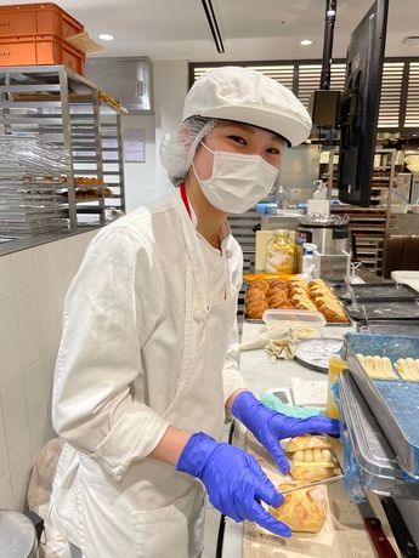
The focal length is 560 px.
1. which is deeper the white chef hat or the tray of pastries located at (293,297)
The tray of pastries.
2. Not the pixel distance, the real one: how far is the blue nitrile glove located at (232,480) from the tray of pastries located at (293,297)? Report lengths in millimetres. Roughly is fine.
Roughly 1133 millimeters.
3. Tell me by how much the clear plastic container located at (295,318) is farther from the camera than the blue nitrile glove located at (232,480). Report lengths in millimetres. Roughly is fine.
Roughly 889 millimeters.
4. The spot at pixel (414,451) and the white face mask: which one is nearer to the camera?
The spot at pixel (414,451).
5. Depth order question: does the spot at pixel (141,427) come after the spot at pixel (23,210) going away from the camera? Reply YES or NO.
NO.
